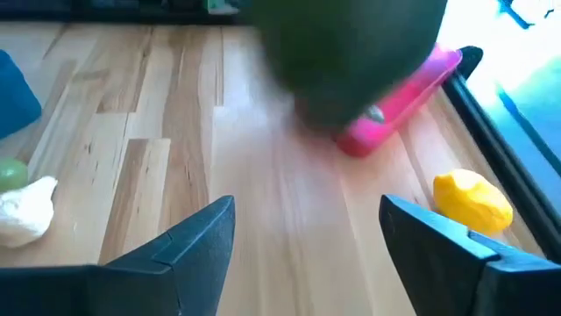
Operator: If the image were flipped horizontally, which would be further left, the lemon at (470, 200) or the green fruit at (12, 167)?
a: the green fruit
b: the lemon
Robot: b
Operator: Horizontally speaking, is the lemon between the green fruit at (12, 167) and the right edge of the image?
a: yes
b: no
Robot: a
Operator: Is a rightward sweep from the image centre the one that risks meeting the bright pink plastic tray at (366, 132)?
a: yes
b: no
Robot: a
